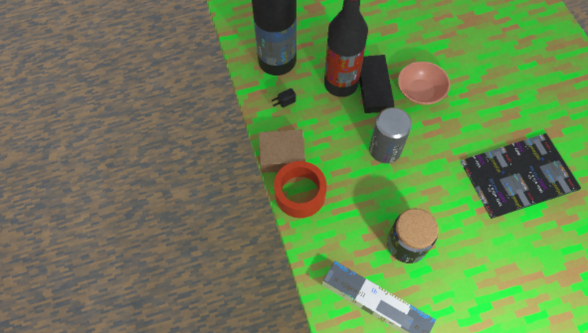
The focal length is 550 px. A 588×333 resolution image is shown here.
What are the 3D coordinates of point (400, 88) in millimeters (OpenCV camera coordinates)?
(225, -165, 1175)

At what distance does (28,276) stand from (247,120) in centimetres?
107.3

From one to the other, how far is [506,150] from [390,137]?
0.895 feet

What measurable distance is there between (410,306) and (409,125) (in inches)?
12.82

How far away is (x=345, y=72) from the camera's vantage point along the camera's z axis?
112.0 centimetres

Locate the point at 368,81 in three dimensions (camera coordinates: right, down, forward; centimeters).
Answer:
(16.1, -18.5, 119.3)

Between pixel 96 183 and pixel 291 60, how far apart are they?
1.030 m

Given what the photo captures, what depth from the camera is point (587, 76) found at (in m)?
1.226

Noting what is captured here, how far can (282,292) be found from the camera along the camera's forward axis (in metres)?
1.746

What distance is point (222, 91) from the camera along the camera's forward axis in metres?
2.056

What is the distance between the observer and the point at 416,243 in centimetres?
96.4

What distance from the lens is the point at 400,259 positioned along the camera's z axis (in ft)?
3.425

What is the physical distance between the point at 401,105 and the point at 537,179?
30.2 centimetres

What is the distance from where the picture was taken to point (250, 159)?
193.8 centimetres

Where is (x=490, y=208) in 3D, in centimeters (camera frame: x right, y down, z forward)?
(37.8, 8.0, 109.1)

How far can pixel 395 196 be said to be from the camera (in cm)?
111.2

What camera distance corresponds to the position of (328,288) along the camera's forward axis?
103.1 cm

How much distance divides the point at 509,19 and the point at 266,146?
25.76 inches
